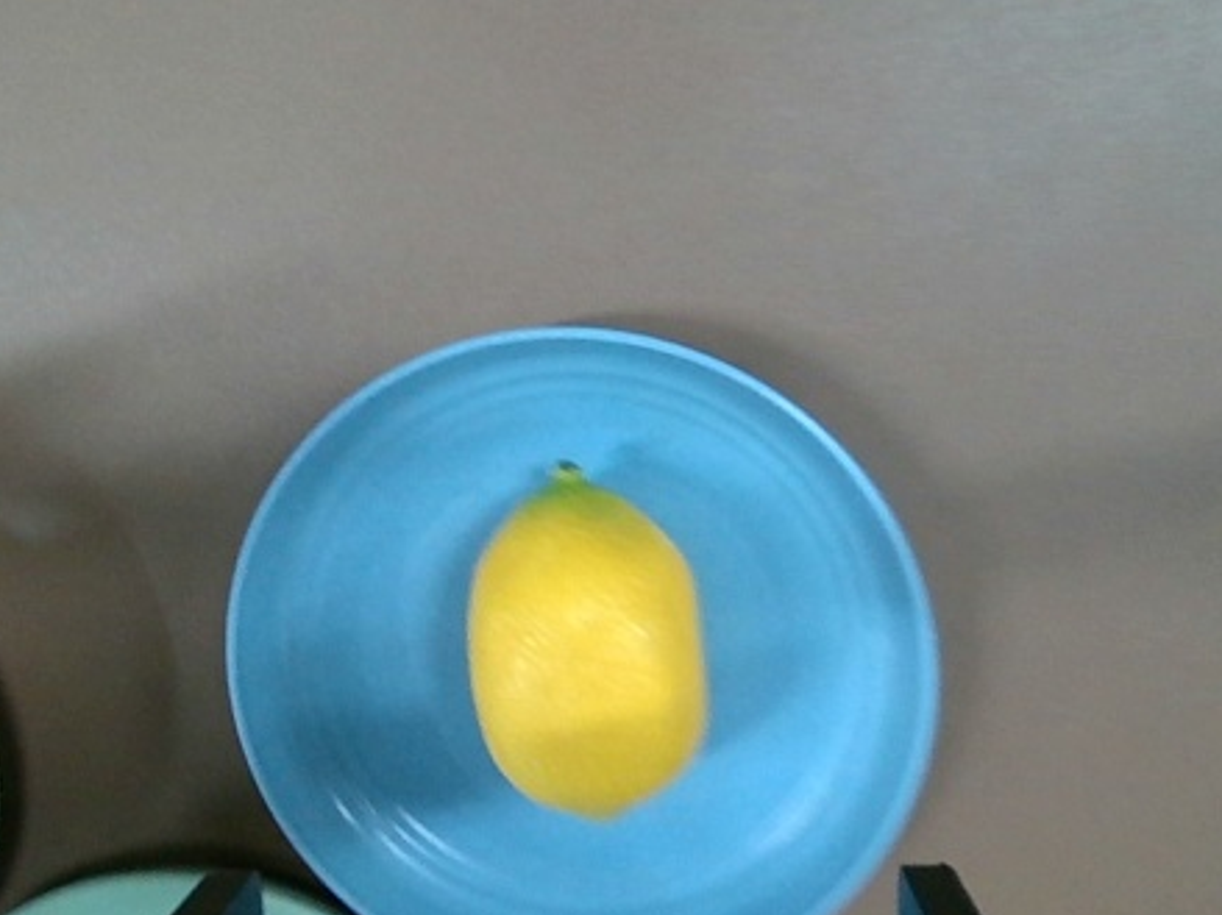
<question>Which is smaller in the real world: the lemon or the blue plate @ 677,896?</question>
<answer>The lemon.</answer>
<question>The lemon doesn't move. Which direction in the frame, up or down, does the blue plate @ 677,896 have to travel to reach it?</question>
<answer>Up.</answer>
